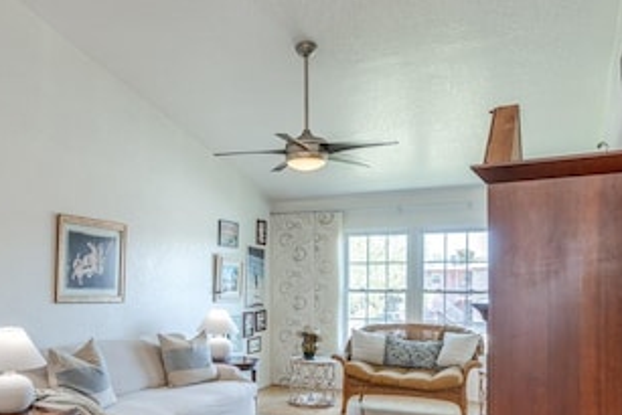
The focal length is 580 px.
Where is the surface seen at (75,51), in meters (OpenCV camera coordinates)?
(-1.77, -1.16, 4.28)

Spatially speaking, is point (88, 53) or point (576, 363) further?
point (88, 53)

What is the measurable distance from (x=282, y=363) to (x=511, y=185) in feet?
18.2

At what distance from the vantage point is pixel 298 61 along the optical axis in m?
4.44

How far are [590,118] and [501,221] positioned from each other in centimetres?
342

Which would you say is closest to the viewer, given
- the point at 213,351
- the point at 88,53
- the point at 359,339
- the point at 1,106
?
the point at 1,106

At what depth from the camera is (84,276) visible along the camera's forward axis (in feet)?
13.7

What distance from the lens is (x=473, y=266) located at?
6963mm

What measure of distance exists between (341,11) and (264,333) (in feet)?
14.7

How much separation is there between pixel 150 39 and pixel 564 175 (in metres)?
3.02

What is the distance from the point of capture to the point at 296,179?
6.90 meters

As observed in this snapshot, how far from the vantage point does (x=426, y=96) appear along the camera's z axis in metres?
4.88

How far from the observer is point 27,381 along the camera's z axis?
2.94m

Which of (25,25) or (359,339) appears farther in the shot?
(359,339)

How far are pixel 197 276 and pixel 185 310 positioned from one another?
0.42 m

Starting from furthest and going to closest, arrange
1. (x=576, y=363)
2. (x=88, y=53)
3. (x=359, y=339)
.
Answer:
(x=359, y=339), (x=88, y=53), (x=576, y=363)

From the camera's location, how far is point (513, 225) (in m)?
2.30

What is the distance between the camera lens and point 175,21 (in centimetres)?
401

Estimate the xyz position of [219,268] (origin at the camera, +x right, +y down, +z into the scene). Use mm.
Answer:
(-1008, 664, 6185)

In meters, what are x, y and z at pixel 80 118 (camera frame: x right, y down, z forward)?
(-1.76, -0.67, 4.28)

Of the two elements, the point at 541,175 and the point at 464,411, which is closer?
the point at 541,175

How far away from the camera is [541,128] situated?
214 inches

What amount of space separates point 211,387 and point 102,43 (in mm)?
2749
